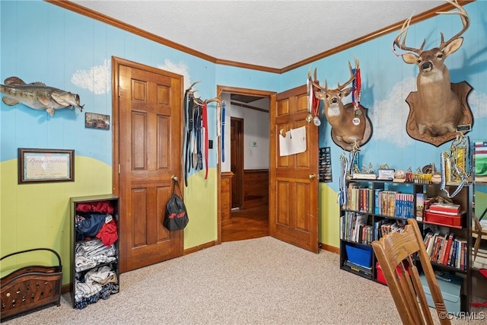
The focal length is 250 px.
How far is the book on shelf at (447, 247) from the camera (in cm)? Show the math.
Edges: (450, 234), (444, 264)
Physical size ≈ 24.7 cm
Apparent size = √((450 - 444)² + (264 - 234)²) = 31 px
Depth = focal length · physical size / apparent size = 250 · 24.7 / 31 = 199.2 cm
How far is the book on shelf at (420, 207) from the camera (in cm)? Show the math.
Edges: (420, 193), (419, 221)
Physical size ≈ 24.6 cm
Apparent size = √((420 - 419)² + (221 - 193)²) = 28 px
Depth = focal length · physical size / apparent size = 250 · 24.6 / 28 = 219.6 cm
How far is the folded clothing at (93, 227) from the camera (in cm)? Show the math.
Edges: (75, 222), (104, 222)
Physical size ≈ 25.1 cm
Apparent size = 104 - 75 = 29 px
Depth = focal length · physical size / apparent size = 250 · 25.1 / 29 = 216.4 cm
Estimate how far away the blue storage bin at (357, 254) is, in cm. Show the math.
Edges: (346, 255), (372, 255)
Physical size ≈ 27.6 cm
Apparent size = 372 - 346 = 26 px
Depth = focal length · physical size / apparent size = 250 · 27.6 / 26 = 265.4 cm
